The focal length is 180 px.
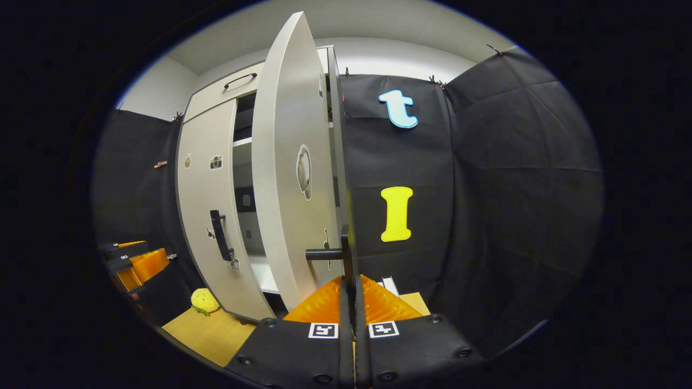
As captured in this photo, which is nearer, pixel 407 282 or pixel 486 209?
pixel 486 209

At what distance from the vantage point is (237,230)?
174 millimetres

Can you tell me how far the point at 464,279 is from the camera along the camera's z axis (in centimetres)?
34.5

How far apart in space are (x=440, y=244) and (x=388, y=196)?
0.225m

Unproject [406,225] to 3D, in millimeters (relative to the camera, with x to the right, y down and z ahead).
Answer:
(149, 75, 408)

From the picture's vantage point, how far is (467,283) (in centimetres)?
32.9

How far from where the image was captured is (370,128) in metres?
0.367

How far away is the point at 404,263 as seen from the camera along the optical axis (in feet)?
1.389

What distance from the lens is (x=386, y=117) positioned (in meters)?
0.366

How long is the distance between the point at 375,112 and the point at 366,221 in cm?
29.8

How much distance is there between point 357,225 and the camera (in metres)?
0.403

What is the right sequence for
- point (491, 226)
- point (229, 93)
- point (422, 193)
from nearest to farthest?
point (229, 93), point (491, 226), point (422, 193)

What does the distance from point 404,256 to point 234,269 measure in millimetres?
394

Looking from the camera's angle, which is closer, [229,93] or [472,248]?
[229,93]

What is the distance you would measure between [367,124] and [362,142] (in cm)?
5.2

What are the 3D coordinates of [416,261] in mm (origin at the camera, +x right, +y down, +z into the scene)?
(192, 199, 424)

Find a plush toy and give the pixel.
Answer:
(204, 300)

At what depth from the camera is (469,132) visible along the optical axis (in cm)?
31.5
